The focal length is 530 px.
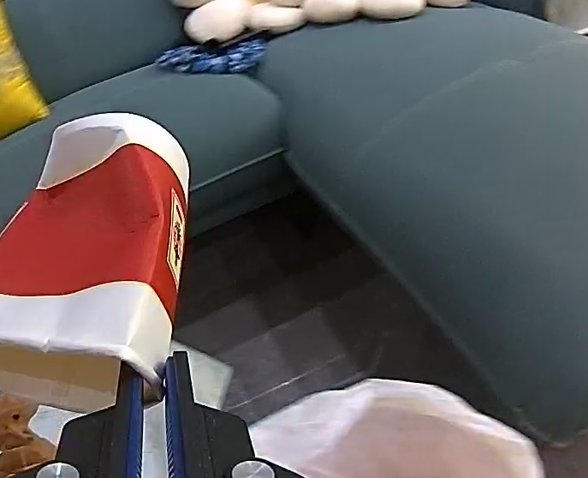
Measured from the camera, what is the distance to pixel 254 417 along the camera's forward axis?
0.93m

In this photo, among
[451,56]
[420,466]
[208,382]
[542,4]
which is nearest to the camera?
[420,466]

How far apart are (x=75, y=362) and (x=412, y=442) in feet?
1.22

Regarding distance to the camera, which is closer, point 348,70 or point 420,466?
point 420,466

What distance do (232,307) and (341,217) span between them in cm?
40.9

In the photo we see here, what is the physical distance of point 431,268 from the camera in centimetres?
67.3

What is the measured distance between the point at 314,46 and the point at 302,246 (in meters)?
0.46

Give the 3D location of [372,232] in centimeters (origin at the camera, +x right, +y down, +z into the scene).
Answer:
(11.8, -0.9, 78.5)

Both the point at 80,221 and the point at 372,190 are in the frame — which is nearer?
the point at 80,221

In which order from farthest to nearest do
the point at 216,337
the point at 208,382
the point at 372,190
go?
the point at 216,337 > the point at 372,190 > the point at 208,382

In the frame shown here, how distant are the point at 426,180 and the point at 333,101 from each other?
0.960 ft

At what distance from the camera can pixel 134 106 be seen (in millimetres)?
1046

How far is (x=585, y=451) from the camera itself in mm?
755

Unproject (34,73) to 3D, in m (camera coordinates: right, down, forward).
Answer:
(-0.646, -0.435, 1.198)

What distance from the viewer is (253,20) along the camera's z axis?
1.28m

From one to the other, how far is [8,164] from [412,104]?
795 mm

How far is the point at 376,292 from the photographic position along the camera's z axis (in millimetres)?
1128

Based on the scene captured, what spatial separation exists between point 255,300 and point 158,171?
103.2 cm

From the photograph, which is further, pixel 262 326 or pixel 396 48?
pixel 262 326

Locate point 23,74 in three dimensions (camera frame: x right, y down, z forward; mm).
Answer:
(-633, -405, 1116)

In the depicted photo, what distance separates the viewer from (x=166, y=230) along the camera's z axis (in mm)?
129

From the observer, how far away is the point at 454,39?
1000 millimetres

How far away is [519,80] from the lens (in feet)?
2.75
